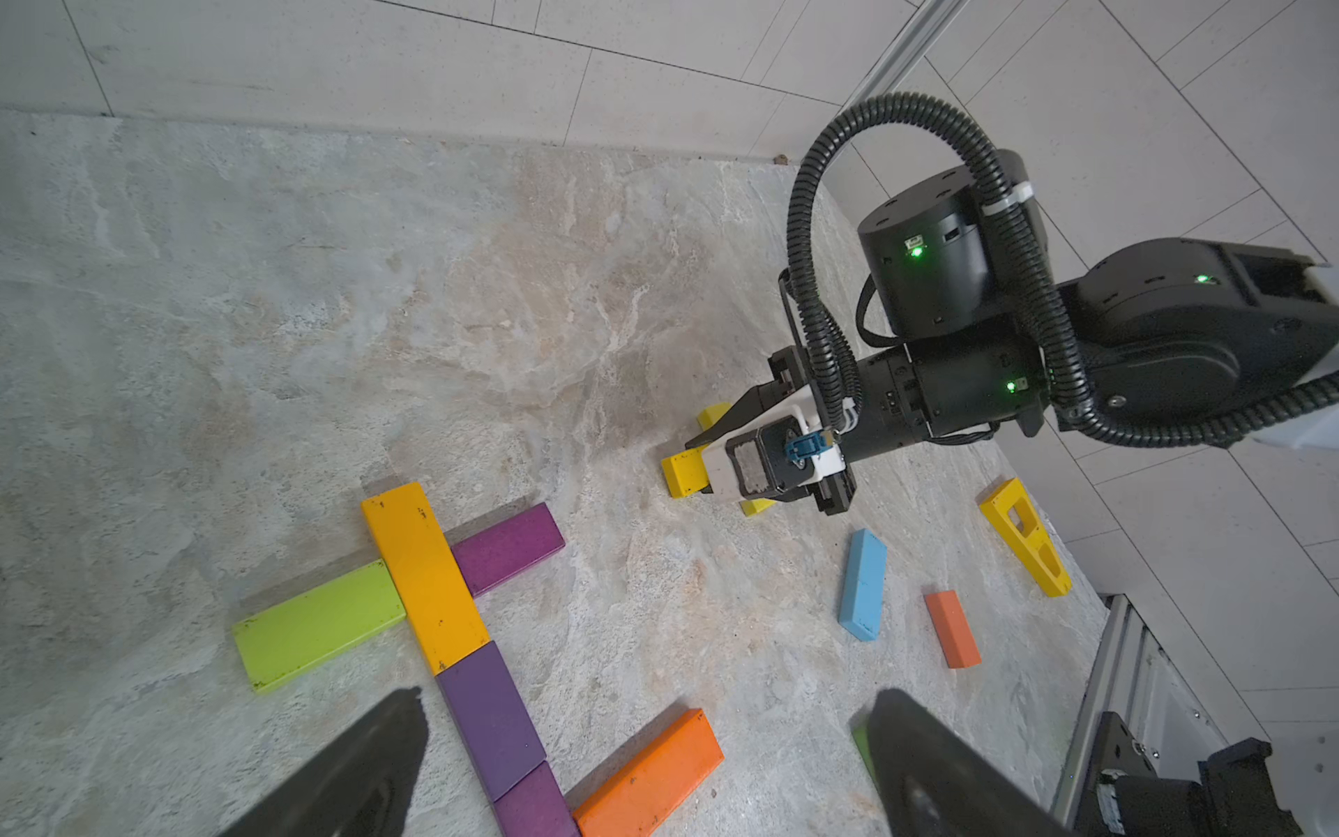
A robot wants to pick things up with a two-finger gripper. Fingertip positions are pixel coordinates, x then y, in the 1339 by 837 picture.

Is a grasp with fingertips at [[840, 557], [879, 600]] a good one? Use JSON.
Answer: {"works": true}

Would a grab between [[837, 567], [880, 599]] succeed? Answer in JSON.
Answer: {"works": true}

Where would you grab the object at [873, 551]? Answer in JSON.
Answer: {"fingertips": [[827, 565], [888, 619]]}

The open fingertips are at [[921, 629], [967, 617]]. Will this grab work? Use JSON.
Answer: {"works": true}

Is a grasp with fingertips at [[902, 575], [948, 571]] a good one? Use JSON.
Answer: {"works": false, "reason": "misses"}

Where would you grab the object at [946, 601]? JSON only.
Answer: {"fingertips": [[922, 583], [961, 681]]}

